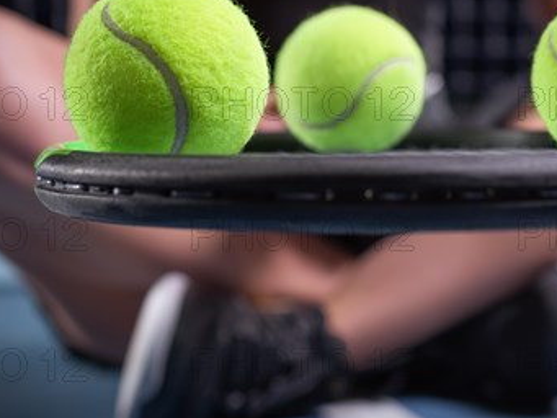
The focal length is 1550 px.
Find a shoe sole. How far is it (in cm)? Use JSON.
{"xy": [147, 353], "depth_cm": 83.1}
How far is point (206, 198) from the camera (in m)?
0.535
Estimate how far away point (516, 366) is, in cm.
92.4
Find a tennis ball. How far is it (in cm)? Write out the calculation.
Location: (165, 71)
Edges: (66, 67), (268, 74)
Span in pixels = sqrt((268 - 66)^2 + (74 - 67)^2) = 202 px
True span: about 7.8 cm
Distance = focal length * true span / span in pixels = 1550 * 7.8 / 202 = 59.9 cm
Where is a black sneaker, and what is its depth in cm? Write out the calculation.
Location: (222, 364)
Edges: (121, 373), (343, 355)
Span in pixels = sqrt((343 - 121)^2 + (373 - 355)^2) = 223 px
True span: about 12.3 cm
Distance = focal length * true span / span in pixels = 1550 * 12.3 / 223 = 85.5 cm
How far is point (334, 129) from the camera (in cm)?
68.7
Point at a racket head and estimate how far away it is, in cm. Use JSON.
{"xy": [420, 182], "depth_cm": 52.6}
